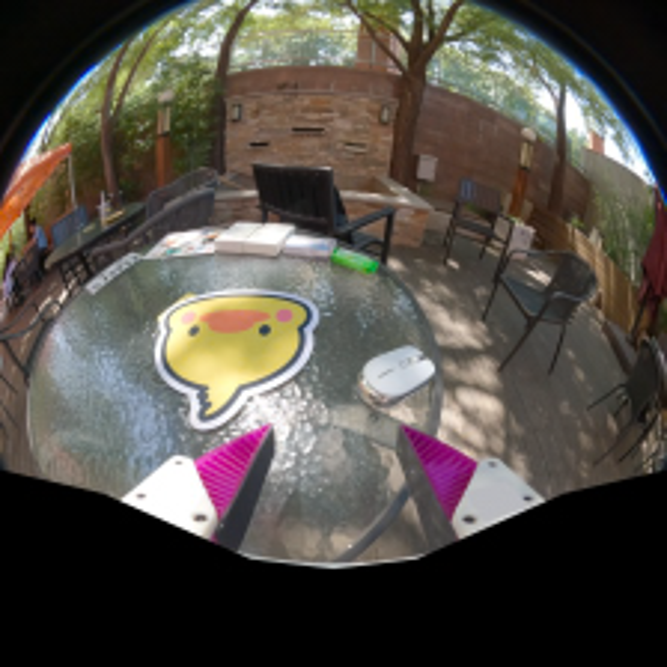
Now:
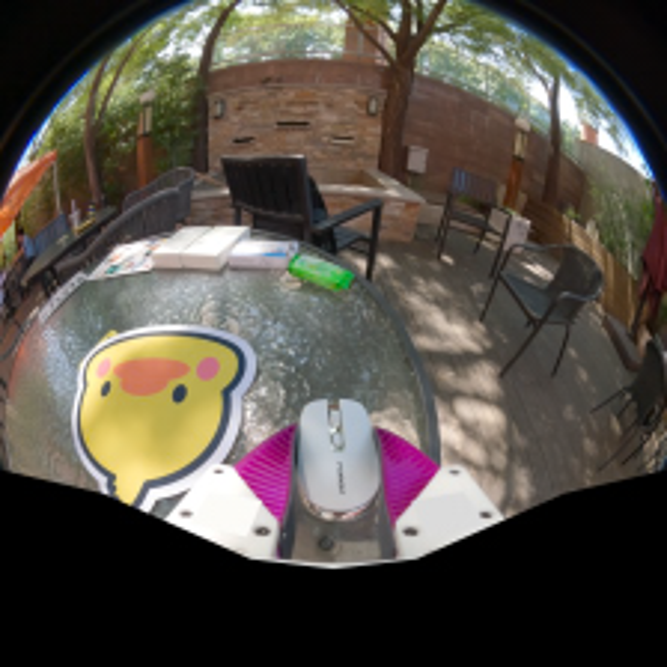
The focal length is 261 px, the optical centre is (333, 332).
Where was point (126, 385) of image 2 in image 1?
[215, 327]
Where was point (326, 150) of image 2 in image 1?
[339, 156]
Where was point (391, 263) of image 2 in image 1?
[400, 266]
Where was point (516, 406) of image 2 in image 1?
[513, 398]
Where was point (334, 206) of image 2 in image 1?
[350, 212]
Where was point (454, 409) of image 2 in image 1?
[456, 397]
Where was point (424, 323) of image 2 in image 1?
[430, 320]
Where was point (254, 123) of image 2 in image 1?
[271, 128]
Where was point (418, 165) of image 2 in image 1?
[427, 173]
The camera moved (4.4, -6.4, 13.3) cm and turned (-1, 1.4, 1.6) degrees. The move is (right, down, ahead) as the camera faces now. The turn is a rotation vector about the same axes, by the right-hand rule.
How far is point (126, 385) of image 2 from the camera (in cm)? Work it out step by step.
Match in image 1: (215, 327)
Lens distortion: too large to triangulate
Estimated depth ~ 20.5 cm
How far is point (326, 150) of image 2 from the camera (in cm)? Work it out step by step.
Match in image 1: (339, 156)
Lens distortion: too large to triangulate
Estimated depth ~ 312.6 cm
